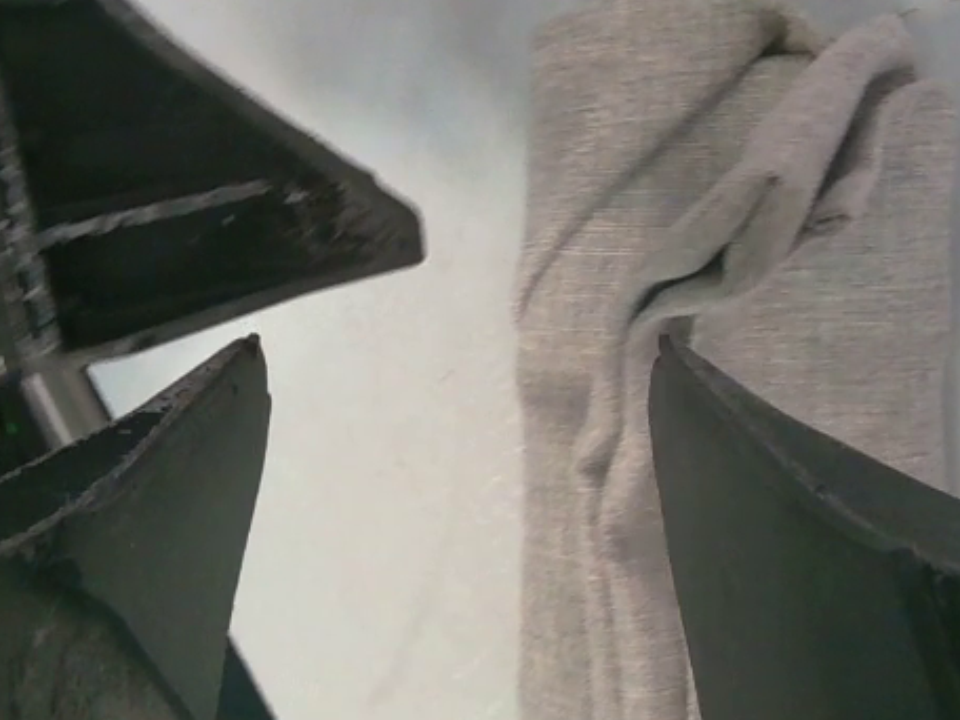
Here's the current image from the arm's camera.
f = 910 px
Where does the cloth at (777,171) sit, left or right, with respect to the gripper?
1. left 2. right
2
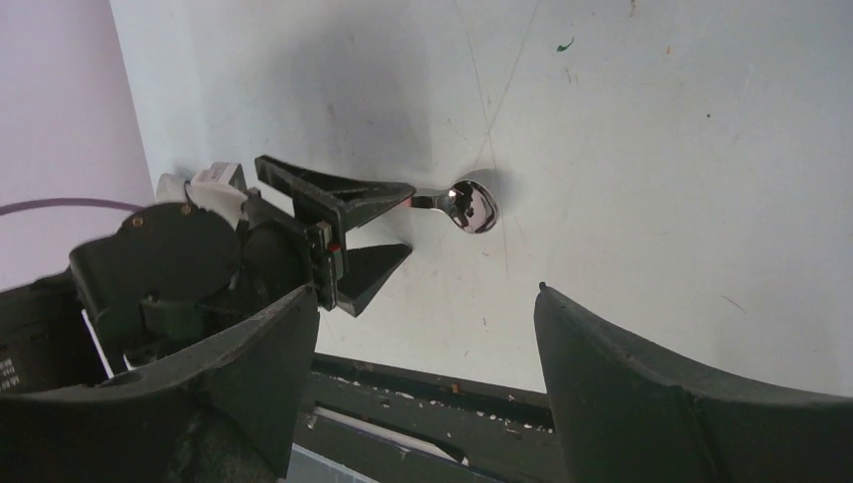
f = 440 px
Where does the thin metal spoon at (466,201) sit, left or right, with respect to the gripper?
1. left 2. right
2
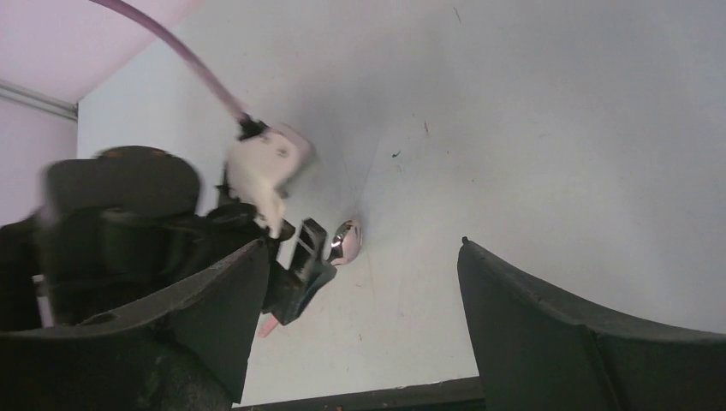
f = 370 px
Where does the thin metal spoon at (346,243) sit, left or right, with respect to the gripper?
1. right 2. left
2
